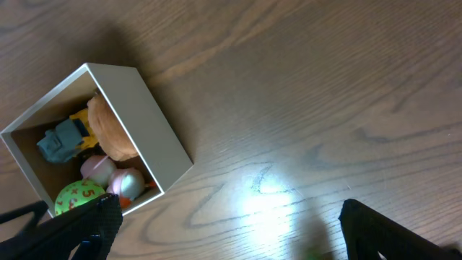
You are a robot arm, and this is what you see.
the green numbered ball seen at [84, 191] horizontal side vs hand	left
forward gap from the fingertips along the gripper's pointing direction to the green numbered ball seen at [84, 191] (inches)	7.7
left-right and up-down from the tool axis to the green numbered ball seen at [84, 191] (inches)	8.3 to the left / 5.9 down
